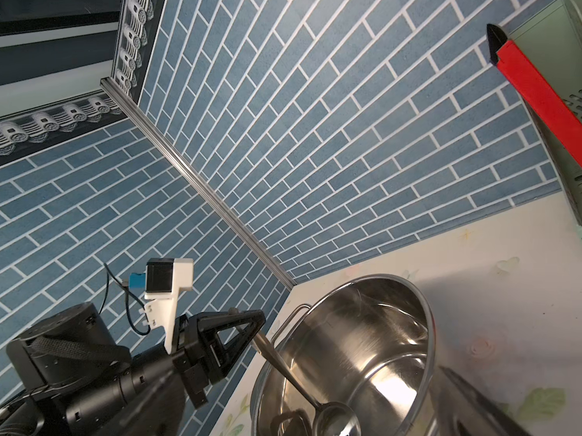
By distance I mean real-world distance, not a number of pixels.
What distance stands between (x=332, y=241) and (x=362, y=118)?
39.2 centimetres

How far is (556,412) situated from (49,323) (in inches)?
21.18

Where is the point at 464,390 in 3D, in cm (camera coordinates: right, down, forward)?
(5.0, 4.6, 7.1)

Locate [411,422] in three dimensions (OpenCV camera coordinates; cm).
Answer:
(9.6, 15.2, 19.8)

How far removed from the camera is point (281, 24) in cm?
59.0

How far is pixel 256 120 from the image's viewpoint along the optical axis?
29.87 inches

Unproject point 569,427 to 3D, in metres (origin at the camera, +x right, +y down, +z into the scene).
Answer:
(0.287, 0.202, 0.250)

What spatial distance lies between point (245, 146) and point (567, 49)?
0.698 metres

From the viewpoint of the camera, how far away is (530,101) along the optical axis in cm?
28.1

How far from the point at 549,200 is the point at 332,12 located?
0.537 meters

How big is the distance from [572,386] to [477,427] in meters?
0.361

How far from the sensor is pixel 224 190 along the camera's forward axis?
0.988 m

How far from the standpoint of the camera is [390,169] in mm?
658

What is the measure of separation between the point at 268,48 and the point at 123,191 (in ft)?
1.948

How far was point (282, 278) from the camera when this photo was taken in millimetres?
1100

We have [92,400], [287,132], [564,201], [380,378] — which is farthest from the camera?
[287,132]

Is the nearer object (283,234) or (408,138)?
(408,138)

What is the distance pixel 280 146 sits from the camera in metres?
0.770

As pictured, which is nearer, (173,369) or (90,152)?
(173,369)

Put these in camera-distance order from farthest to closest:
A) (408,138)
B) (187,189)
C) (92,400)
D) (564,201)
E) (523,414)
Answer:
(187,189)
(408,138)
(564,201)
(523,414)
(92,400)

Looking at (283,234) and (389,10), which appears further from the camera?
(283,234)

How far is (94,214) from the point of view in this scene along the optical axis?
77.7 cm

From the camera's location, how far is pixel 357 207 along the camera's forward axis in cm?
76.4
